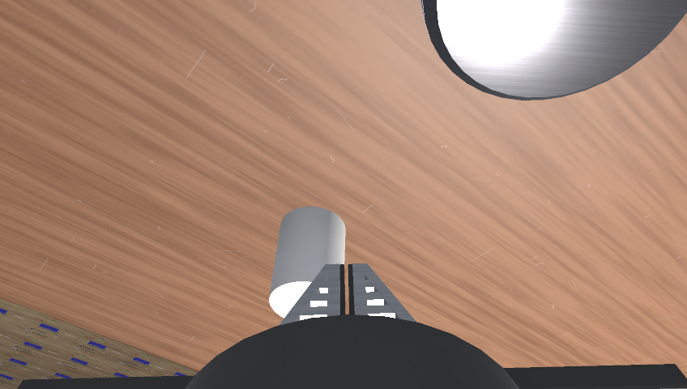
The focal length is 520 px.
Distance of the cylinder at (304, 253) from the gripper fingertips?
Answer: 110 millimetres
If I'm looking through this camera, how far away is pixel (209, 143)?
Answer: 248 millimetres
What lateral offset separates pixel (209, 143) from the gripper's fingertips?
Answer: 64 millimetres left
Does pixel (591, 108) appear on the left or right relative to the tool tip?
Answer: right
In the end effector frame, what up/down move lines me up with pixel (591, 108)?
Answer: 18 millimetres up
